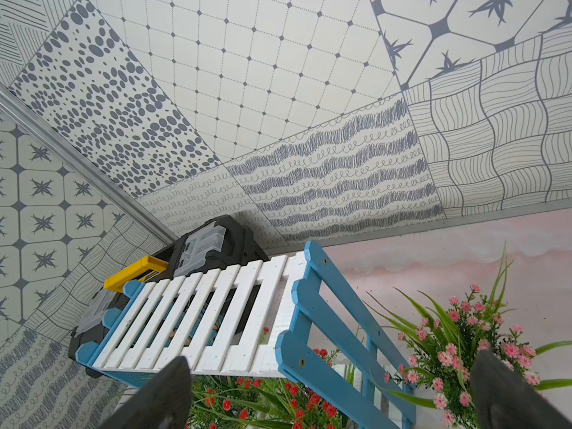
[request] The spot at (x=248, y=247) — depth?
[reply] about 68.9 cm
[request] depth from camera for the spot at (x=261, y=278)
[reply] about 29.3 cm
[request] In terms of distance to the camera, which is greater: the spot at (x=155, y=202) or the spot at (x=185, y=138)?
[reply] the spot at (x=155, y=202)
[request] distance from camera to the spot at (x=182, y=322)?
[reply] about 31.7 cm
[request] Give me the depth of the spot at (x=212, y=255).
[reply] about 59.5 cm
